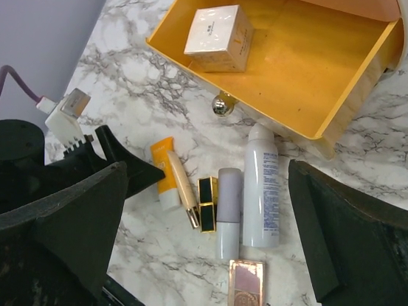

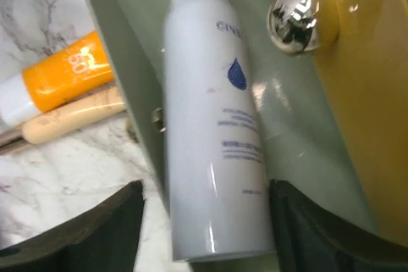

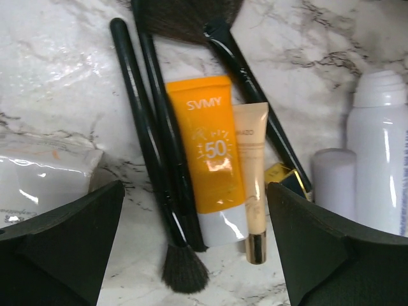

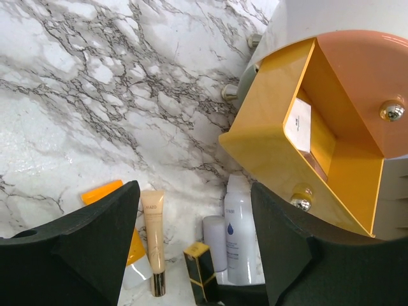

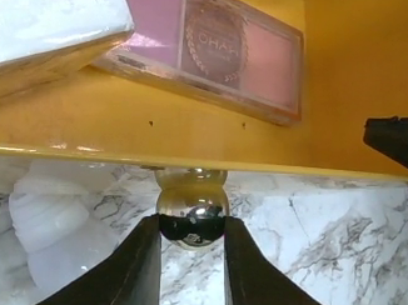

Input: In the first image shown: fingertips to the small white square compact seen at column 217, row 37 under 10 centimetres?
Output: no
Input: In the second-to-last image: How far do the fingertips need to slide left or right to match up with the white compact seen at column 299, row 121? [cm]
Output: 10.6 right
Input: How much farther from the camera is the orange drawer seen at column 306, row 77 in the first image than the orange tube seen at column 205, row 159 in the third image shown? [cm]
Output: 13.4
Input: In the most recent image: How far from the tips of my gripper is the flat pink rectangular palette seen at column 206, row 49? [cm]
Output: 8.4
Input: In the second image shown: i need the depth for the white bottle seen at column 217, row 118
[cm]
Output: 14.5
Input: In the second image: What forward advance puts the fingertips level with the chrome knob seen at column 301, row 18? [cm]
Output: 0.8
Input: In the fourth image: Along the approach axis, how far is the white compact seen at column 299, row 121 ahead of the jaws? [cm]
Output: 11.8
